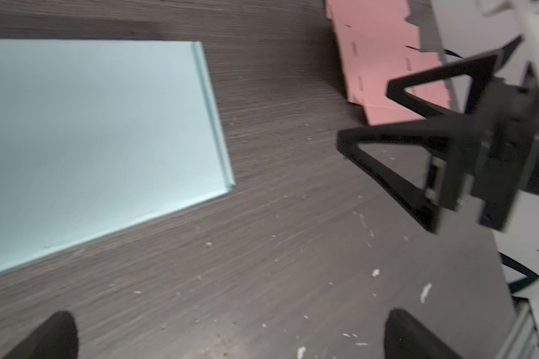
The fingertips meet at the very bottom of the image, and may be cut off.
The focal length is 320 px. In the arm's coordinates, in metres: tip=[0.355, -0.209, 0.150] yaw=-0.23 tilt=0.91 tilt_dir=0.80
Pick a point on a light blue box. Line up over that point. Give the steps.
Light blue box: at (71, 141)
Going straight down, the gripper lands at: (105, 286)
Error right in the image ≈ -0.036 m
Error up in the image ≈ 0.074 m
Image right, in the arm's axes = (cos(yaw), sin(yaw)) = (cos(-0.23), sin(-0.23)) = (0.974, -0.228)
Image up, in the arm's axes = (-sin(yaw), cos(yaw)) = (0.228, 0.974)
Move = error right · image right + error up · image up = -0.036 · (0.974, -0.228) + 0.074 · (0.228, 0.974) = (-0.018, 0.080) m
New position = tip + move = (0.355, -0.209) + (-0.018, 0.080) = (0.337, -0.129) m
Length of the move = √((-0.018)² + 0.080²) = 0.082 m
Lined up to begin with (within 0.02 m)? 0.082 ≥ 0.02, so no
